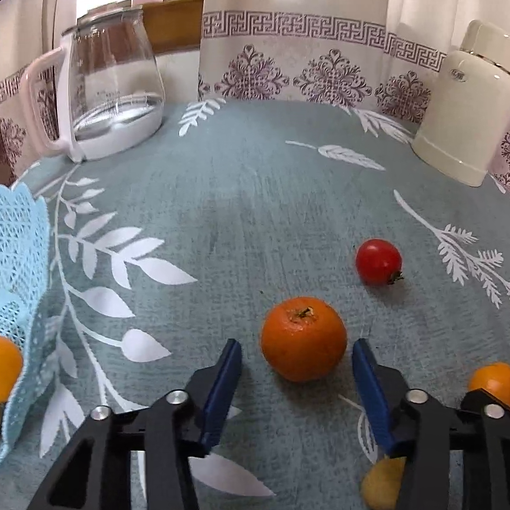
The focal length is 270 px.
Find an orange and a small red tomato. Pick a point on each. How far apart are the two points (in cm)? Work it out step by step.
Orange: pixel (303, 334), depth ≈ 11.0 cm
Small red tomato: pixel (379, 260), depth ≈ 15.5 cm
Difference in the image plane ≈ 5.7 cm
Depth difference = 15.5 − 11.0 = 4.5 cm
Distance = √(difference in the image plane² + depth difference²) = √(5.7² + 4.5²) = 7.3 cm
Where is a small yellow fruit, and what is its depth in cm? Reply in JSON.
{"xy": [381, 482], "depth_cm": 8.2}
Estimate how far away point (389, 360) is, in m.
0.138
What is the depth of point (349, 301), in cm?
15.9
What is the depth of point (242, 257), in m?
0.168
